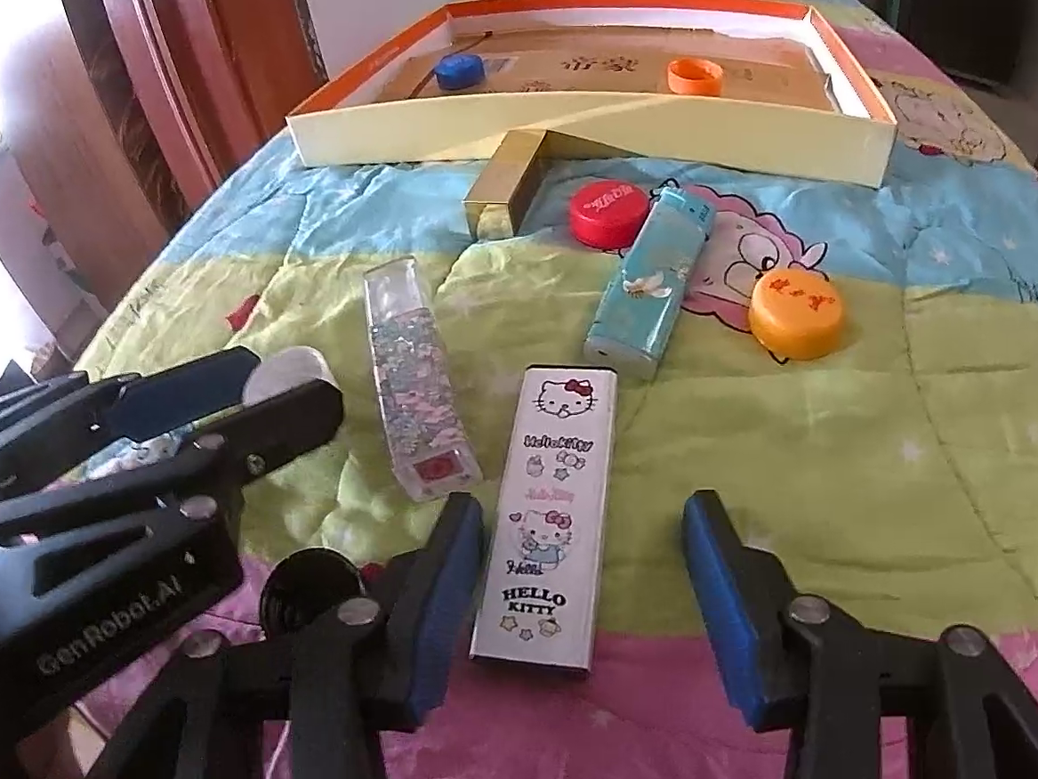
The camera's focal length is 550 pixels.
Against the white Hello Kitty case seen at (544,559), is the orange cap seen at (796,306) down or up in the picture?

up

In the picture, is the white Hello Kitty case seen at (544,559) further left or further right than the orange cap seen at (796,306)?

left

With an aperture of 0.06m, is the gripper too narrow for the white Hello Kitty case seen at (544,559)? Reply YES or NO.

NO

